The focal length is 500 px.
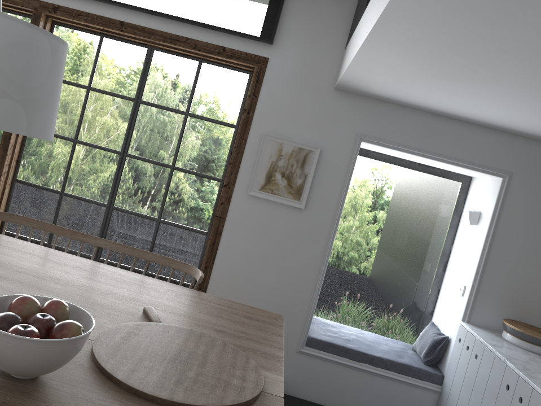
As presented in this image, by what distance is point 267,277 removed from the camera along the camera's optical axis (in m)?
3.77

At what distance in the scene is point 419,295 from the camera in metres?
4.35

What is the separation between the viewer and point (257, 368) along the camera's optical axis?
1.83 meters

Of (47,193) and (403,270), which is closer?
(47,193)

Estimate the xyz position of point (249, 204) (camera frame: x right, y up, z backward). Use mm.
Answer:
(-161, -12, -3738)

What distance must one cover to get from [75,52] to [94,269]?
2.14 metres

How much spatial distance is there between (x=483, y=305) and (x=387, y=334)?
925mm

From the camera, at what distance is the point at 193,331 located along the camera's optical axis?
200 cm

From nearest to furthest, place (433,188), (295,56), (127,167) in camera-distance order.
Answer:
(295,56) → (127,167) → (433,188)

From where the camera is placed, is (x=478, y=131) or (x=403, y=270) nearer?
(x=478, y=131)

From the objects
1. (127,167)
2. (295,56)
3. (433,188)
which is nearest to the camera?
(295,56)

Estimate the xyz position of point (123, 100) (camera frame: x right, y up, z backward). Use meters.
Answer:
(-1.17, 0.81, -3.85)

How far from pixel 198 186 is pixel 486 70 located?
7.46 ft

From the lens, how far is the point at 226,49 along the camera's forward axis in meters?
3.66

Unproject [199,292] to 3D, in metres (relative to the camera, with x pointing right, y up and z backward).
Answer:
(-0.37, -0.47, -2.62)

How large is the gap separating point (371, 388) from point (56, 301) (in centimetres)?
291

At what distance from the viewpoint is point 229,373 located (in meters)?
1.72

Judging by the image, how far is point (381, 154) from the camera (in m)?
4.27

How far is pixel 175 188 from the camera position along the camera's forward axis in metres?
3.89

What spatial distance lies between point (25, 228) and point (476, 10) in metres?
3.61

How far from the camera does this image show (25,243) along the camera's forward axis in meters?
2.60

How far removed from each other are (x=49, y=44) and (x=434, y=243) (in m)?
3.69
